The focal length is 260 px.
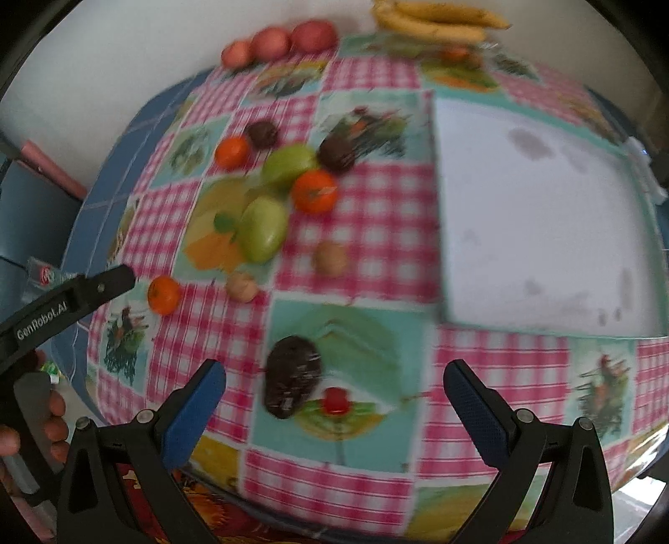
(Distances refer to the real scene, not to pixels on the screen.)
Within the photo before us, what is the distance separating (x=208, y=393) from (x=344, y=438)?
4.62 inches

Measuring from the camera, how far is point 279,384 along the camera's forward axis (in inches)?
6.37

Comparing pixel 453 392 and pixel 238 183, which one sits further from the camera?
pixel 238 183

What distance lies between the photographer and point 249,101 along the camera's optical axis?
29.4 cm

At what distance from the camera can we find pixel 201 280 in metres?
0.228

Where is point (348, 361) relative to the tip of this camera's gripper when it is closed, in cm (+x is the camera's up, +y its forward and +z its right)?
(-1.7, 5.3, 1.0)

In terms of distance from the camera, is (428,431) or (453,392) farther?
(428,431)

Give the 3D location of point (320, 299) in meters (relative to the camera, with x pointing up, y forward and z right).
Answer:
(-0.009, 0.200, -0.010)

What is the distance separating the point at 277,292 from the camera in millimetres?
208

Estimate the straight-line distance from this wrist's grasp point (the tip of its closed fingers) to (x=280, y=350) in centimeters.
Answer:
5.5

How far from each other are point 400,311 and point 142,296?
28.1cm

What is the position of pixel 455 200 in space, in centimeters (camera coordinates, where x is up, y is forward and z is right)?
(7.5, 19.4, 10.5)

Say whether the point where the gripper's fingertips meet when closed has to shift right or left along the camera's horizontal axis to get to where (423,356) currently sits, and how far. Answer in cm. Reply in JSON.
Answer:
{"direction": "right", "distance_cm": 6.4}

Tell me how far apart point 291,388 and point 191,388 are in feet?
0.296

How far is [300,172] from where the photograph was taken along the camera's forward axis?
20.1 centimetres

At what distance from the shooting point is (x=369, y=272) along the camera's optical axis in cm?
19.8

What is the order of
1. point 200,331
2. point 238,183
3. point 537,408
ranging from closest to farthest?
point 537,408 → point 200,331 → point 238,183

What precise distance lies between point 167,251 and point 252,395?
7.54 inches

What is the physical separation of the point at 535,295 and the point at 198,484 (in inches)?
13.28

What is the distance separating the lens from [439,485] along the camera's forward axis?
13.8 cm

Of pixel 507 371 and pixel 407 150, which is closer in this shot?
pixel 507 371

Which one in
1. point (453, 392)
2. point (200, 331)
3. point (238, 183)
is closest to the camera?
point (453, 392)

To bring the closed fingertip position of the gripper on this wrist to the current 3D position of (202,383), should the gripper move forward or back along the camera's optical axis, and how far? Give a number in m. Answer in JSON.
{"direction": "back", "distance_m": 0.045}

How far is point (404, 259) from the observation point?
195 mm

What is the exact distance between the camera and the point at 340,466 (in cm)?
15.7

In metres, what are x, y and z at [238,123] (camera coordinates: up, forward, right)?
(0.225, 0.284, -0.130)

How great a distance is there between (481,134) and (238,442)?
0.376 meters
